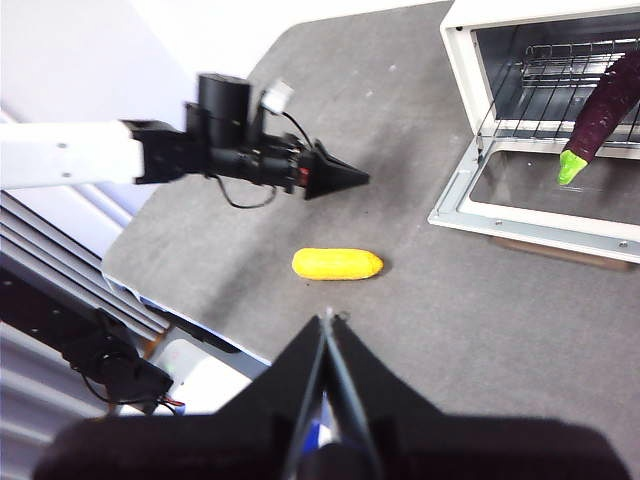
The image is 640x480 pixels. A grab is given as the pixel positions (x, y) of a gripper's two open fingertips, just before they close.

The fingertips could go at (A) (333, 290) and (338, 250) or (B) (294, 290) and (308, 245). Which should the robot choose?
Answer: A

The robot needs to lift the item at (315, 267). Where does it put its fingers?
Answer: [[344, 294], [359, 246]]

